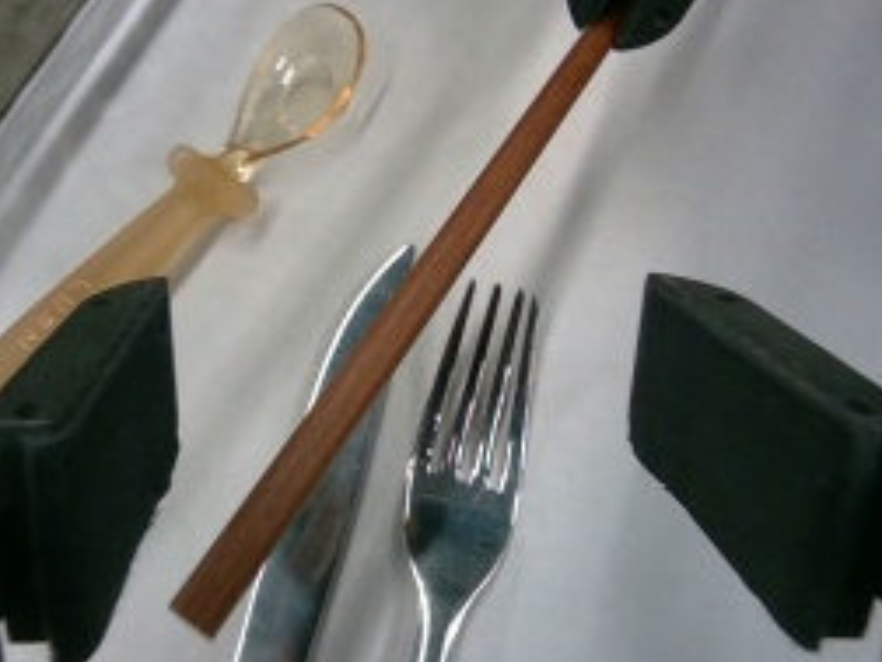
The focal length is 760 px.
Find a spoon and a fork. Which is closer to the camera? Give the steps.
Spoon: at (306, 71), depth ≈ 20.6 cm
Fork: at (467, 460), depth ≈ 16.5 cm
Comparison: 16.5 < 20.6
Closer: fork
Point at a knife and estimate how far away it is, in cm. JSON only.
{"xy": [299, 576], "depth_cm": 15.6}
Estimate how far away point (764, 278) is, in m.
0.181
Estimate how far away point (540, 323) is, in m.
0.178
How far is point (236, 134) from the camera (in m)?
0.196
